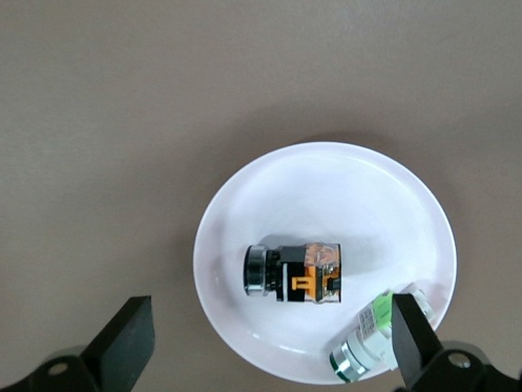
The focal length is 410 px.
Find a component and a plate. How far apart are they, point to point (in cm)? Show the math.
Component: pixel (301, 273), depth ≈ 27.0 cm
Plate: pixel (346, 194), depth ≈ 28.8 cm
Gap in the image plane ≈ 5.9 cm
Depth gap = 28.8 - 27.0 = 1.8 cm
Straight-line distance = √(gap in the image plane² + depth gap²) = √(5.9² + 1.8²) = 6.2 cm
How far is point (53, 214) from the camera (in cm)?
30.5
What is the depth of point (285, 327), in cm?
31.0
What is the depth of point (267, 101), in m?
0.282
